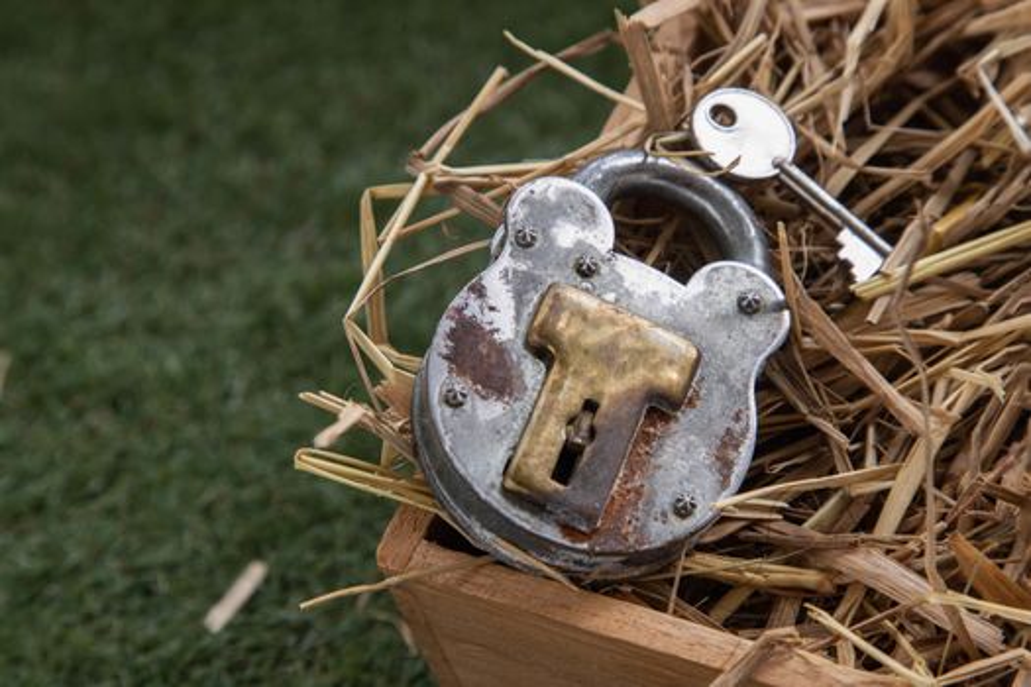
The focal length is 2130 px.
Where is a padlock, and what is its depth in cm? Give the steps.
Location: (597, 375)
Edges: (515, 564), (692, 171)
Size in pixels = sqrt((692 - 515)^2 + (564 - 171)^2) = 431 px
Real size ≈ 9.5 cm
Distance from the camera = focal length * real size / size in pixels = 2130 * 9.5 / 431 = 46.9 cm
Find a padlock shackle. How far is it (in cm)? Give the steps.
Location: (682, 197)
Edges: (596, 159), (768, 248)
Size in pixels = sqrt((768 - 596)^2 + (248 - 159)^2) = 194 px
Real size ≈ 4.5 cm
Distance from the camera = focal length * real size / size in pixels = 2130 * 4.5 / 194 = 49.4 cm
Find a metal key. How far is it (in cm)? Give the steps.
Location: (772, 154)
Edges: (705, 97), (882, 264)
Size in pixels = sqrt((882 - 705)^2 + (264 - 97)^2) = 243 px
Real size ≈ 5.8 cm
Distance from the camera = focal length * real size / size in pixels = 2130 * 5.8 / 243 = 50.8 cm
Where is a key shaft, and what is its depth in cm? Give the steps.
Location: (829, 205)
Edges: (774, 161), (888, 254)
Size in pixels = sqrt((888 - 774)^2 + (254 - 161)^2) = 147 px
Real size ≈ 3.5 cm
Distance from the camera = focal length * real size / size in pixels = 2130 * 3.5 / 147 = 50.7 cm
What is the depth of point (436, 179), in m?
0.51
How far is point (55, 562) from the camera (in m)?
0.65
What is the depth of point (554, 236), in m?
0.48
